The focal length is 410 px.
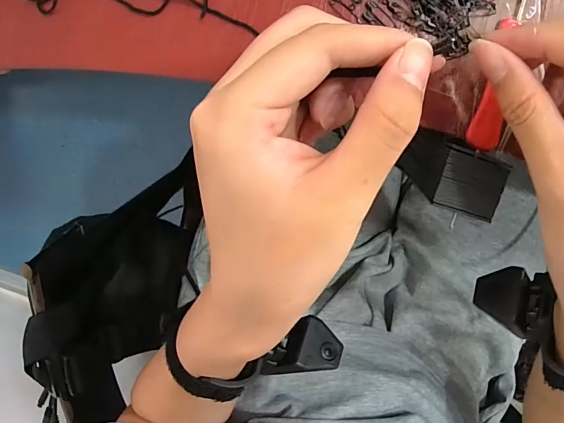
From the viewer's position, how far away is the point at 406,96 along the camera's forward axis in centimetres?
11.7

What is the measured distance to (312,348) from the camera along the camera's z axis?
0.23 metres

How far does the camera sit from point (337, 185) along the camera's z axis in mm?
124

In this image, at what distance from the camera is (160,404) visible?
0.826 feet

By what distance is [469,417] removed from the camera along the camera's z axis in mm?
363

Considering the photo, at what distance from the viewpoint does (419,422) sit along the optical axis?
0.940 ft

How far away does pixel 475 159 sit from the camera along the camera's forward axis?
0.17m

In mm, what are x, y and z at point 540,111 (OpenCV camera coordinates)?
(82, -36, 113)

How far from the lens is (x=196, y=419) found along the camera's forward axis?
26.8 cm

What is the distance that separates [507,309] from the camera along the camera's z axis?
0.20m
